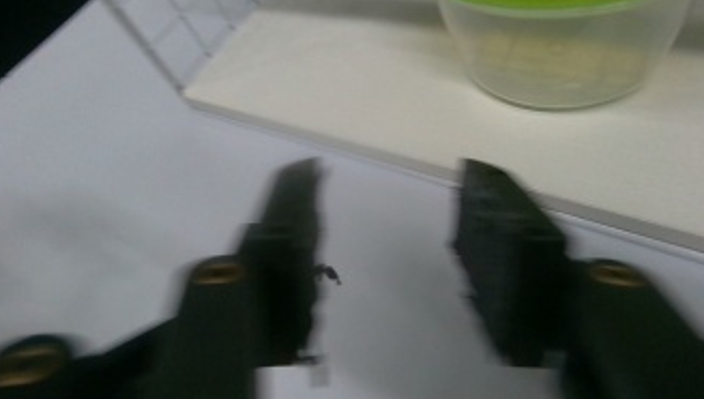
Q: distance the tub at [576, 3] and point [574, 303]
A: About 9.3 centimetres.
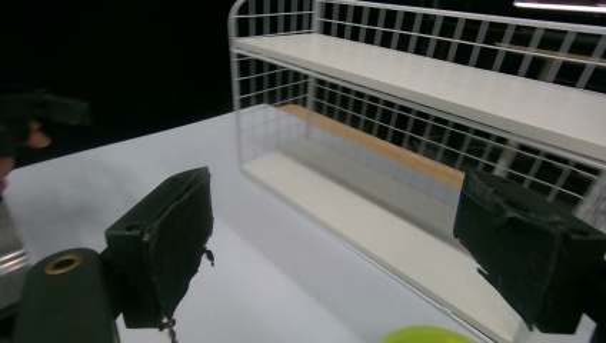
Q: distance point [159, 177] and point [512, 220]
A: About 48.0 centimetres.
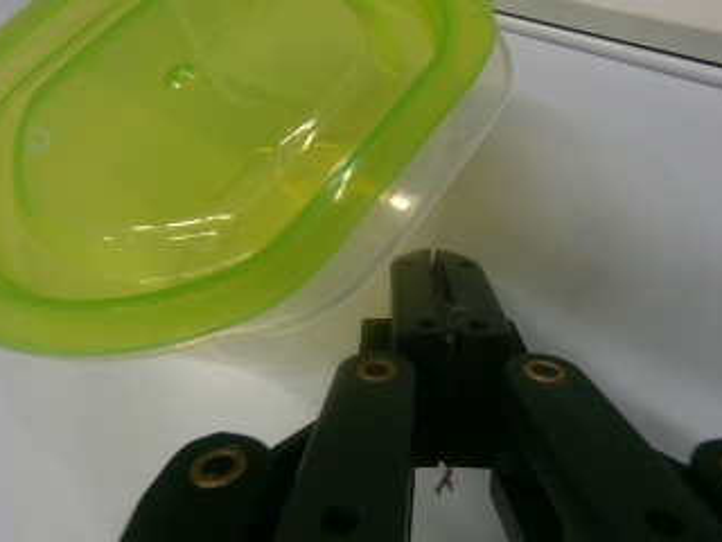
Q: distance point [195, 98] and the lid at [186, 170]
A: About 3.3 centimetres.
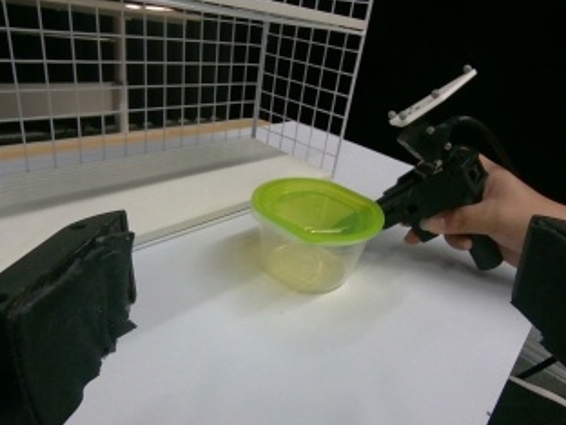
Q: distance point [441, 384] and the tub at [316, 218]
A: About 16.7 centimetres.
